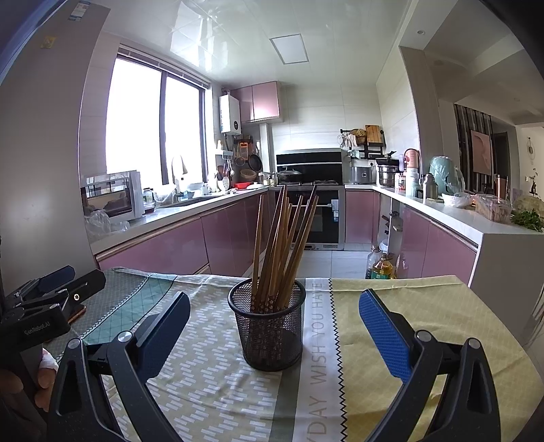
Of point (x=244, y=69) and point (x=228, y=205), nearest the camera position is point (x=228, y=205).
From the look of it, point (x=198, y=196) is 1.95 metres from the camera.
Relative to the camera, point (x=146, y=241) sits at a depth of 0.79 metres.
Relative to the camera, point (x=144, y=258) sits at a depth of 0.77 metres.
